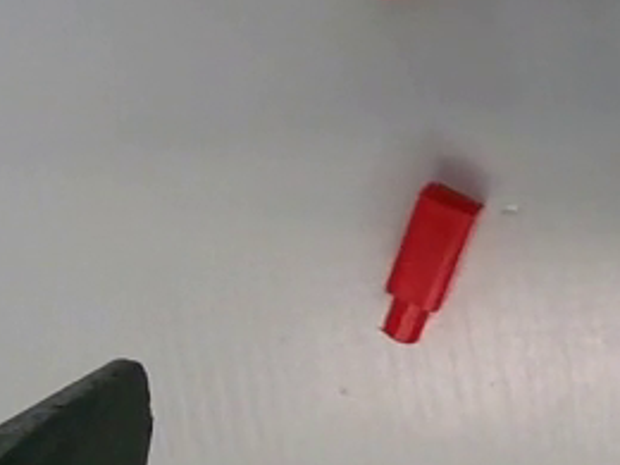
Figure out whether the small red pen cap at x=425, y=261 or pixel x=77, y=325 is nearer the camera.
The small red pen cap at x=425, y=261.
Distance of pixel x=556, y=270 from camera < 10 inches?
yep
Report the depth value at pixel x=351, y=273. Roughly is fine.
The camera is 8 inches from pixel x=351, y=273.
Let me know the depth of pixel x=318, y=60. Roughly is fine.
Depth: 8 inches.
Could you check if pixel x=363, y=27 is closer to the camera than 20 inches?
yep
What is the distance between the camera and pixel x=463, y=411? Roughly is fine.
Maybe 8 inches.
Checking: how far is pixel x=389, y=306 from my camera right now? Roughly is fine.
Maybe 8 inches.
